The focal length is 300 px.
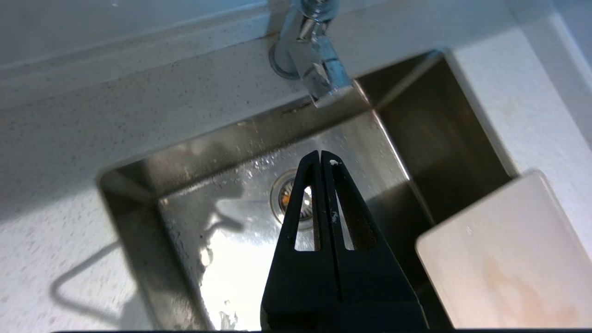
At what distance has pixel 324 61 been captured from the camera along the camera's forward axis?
263mm

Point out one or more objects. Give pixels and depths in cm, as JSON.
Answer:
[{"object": "faucet", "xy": [319, 69], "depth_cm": 26.3}]

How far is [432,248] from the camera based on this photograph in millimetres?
344

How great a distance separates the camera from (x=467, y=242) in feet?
1.192

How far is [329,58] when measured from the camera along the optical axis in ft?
0.872

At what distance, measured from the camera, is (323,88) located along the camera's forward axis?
0.269 m

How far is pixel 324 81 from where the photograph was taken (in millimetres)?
265
